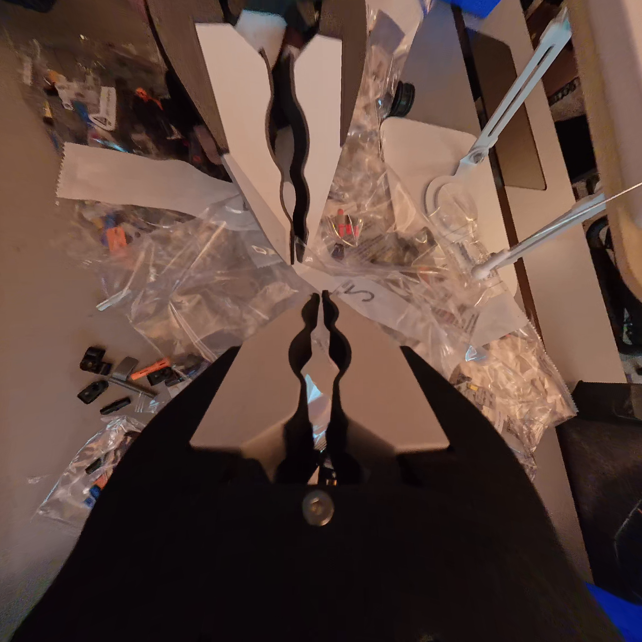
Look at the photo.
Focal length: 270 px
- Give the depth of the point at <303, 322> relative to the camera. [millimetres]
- 108 millimetres.
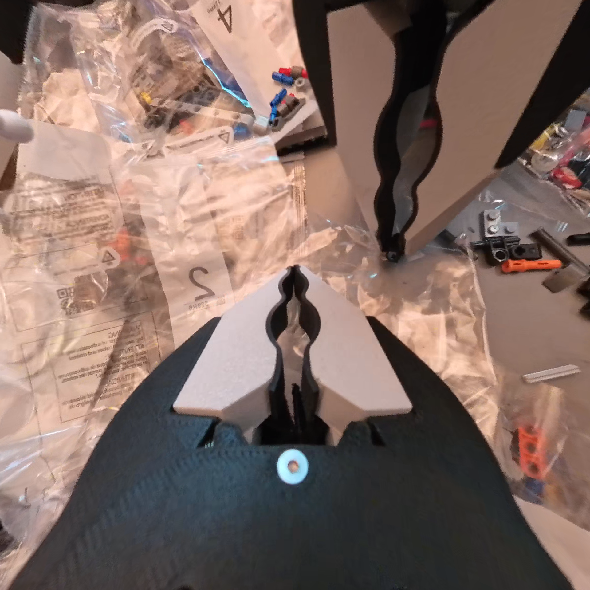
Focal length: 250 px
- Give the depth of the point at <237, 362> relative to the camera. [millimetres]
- 76 millimetres.
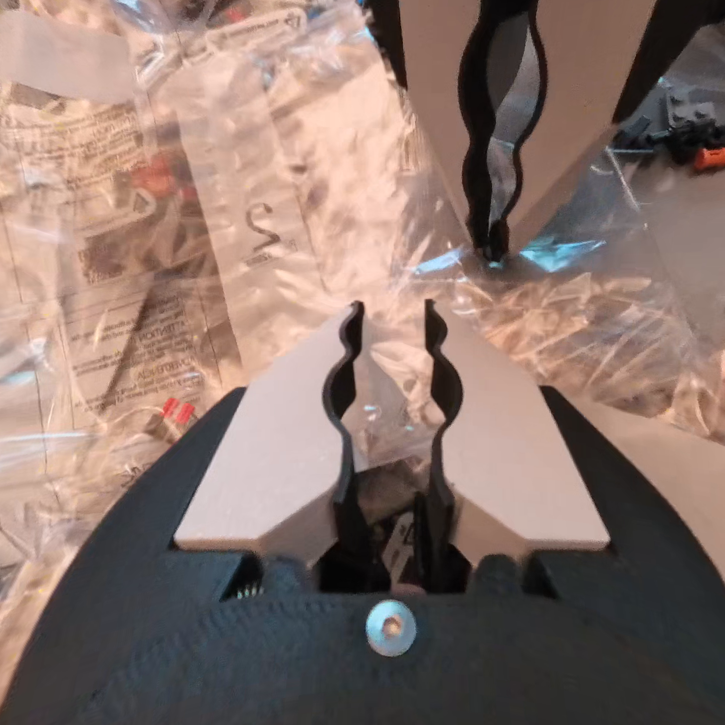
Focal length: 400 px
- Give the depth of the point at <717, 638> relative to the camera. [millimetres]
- 49 millimetres.
